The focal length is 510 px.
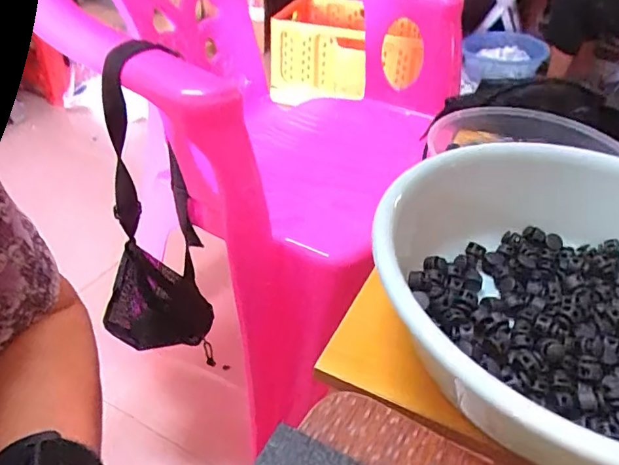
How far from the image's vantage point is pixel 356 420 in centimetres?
30.3

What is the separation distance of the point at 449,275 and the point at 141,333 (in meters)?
0.412

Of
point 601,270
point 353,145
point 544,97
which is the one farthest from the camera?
point 353,145

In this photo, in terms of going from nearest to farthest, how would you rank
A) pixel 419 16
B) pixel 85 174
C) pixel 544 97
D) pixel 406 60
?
pixel 544 97 → pixel 419 16 → pixel 85 174 → pixel 406 60

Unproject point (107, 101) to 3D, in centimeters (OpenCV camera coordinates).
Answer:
(-19.6, -12.7, 50.0)

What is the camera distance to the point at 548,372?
0.362 m

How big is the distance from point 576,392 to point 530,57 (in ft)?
5.845

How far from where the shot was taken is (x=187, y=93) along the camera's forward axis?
0.493 m

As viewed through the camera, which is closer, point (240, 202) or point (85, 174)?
point (240, 202)

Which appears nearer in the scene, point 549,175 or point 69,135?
point 549,175

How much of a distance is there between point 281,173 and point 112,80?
1.608 ft

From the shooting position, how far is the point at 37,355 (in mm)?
295

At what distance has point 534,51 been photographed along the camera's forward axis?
5.819 ft

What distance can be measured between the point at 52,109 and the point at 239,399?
1256 mm

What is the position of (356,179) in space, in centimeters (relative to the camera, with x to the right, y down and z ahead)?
(8.1, -9.0, 88.0)

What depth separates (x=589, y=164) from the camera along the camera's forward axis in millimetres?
453

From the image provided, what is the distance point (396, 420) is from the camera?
308 millimetres

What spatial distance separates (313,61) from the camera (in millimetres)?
1690

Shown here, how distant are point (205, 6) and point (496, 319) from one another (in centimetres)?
69.5

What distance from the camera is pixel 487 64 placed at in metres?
1.997

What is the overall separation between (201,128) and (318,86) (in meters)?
1.382

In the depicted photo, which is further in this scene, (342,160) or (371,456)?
(342,160)

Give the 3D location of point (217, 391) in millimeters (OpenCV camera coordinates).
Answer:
(-170, 294, 950)
